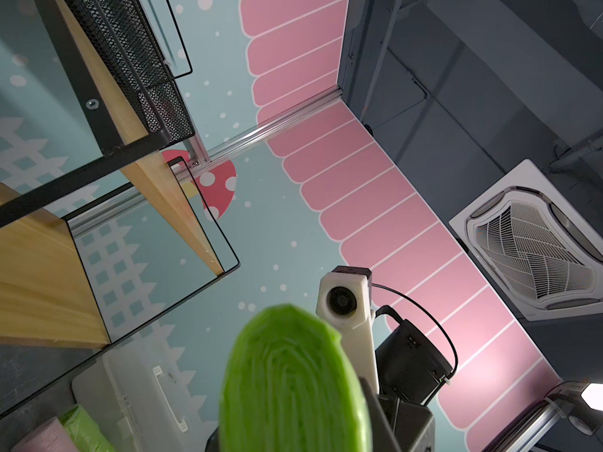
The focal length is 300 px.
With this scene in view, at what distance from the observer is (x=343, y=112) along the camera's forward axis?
1048mm

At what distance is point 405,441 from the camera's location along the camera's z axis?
155mm

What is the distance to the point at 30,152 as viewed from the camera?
24.59 inches

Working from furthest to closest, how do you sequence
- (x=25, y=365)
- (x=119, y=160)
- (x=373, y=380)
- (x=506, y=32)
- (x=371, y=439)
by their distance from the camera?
1. (x=506, y=32)
2. (x=25, y=365)
3. (x=373, y=380)
4. (x=119, y=160)
5. (x=371, y=439)

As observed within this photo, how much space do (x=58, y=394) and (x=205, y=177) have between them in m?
0.60

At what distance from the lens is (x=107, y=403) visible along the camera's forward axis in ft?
1.77

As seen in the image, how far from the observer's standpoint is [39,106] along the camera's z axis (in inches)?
22.52

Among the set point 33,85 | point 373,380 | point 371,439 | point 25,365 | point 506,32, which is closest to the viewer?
point 371,439

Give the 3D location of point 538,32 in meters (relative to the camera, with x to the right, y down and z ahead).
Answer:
(1.446, -1.103, 1.857)

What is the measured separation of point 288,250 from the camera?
86.3cm

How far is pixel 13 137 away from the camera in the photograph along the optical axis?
58.4cm

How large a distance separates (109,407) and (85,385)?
6.7 cm

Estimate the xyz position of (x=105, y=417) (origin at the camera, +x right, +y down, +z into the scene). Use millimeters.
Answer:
(-346, 318, 531)

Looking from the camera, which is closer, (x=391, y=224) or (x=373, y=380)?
(x=373, y=380)

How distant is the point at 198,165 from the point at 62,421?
655 millimetres

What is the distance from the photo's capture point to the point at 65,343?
324 mm

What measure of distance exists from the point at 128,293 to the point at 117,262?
9.4 centimetres

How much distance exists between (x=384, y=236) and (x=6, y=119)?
2.881ft

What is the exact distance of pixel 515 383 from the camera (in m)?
0.76

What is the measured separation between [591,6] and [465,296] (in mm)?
1576

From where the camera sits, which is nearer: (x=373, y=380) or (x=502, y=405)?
(x=373, y=380)

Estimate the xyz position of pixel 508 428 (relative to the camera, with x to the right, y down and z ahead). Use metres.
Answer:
(0.495, 0.455, 0.722)

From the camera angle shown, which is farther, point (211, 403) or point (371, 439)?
point (211, 403)
